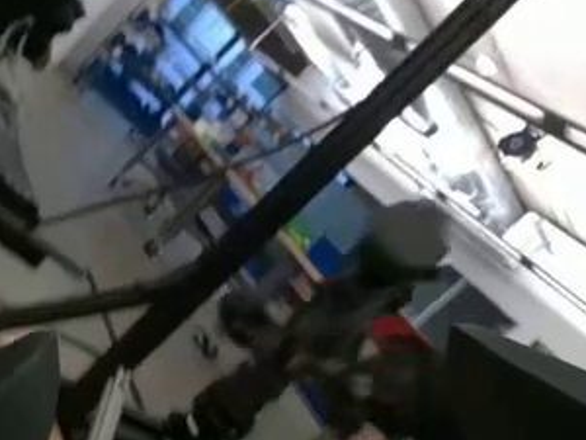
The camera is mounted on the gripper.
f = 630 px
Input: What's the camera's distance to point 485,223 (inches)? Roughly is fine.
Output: 208 in
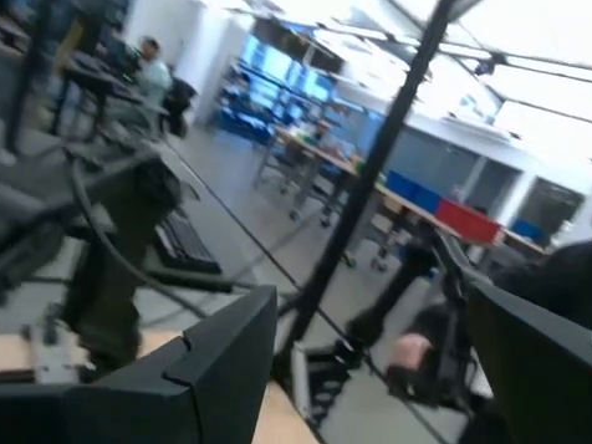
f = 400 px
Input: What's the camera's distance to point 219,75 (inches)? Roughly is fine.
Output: 216 in
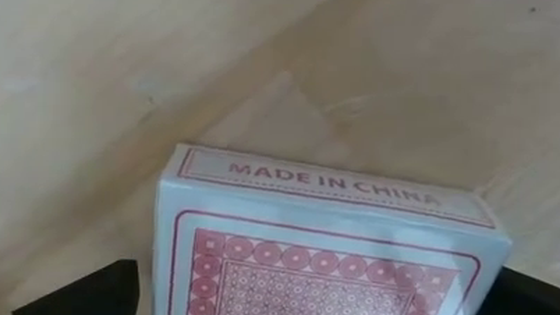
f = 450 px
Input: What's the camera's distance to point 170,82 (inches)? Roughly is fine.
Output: 4 in
